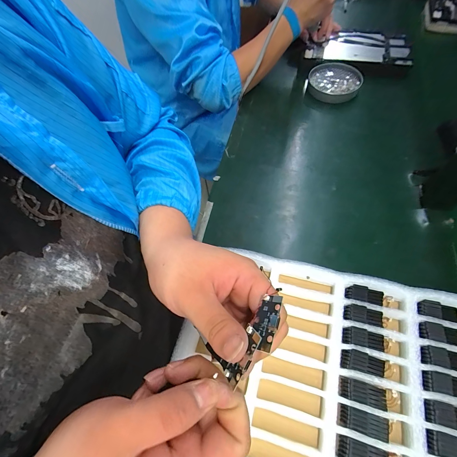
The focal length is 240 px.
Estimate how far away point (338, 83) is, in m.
0.53
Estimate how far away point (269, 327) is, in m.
0.15
